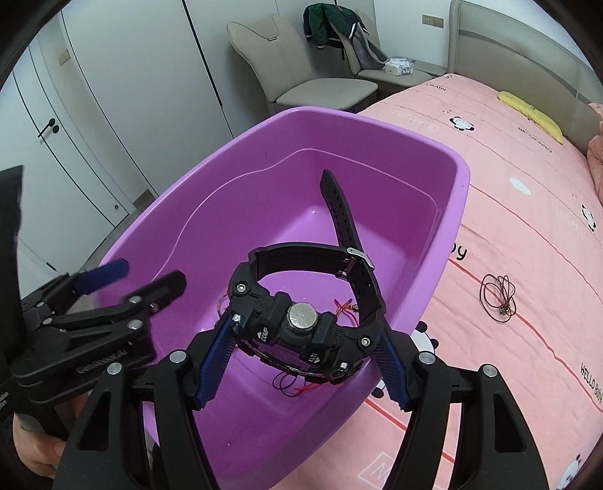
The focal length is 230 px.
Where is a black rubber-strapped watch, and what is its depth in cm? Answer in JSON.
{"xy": [268, 323], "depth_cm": 8.6}
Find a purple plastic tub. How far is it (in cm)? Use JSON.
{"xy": [254, 194], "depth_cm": 30.3}
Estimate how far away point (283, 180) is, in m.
0.330
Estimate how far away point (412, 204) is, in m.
0.270
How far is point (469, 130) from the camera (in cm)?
52.0
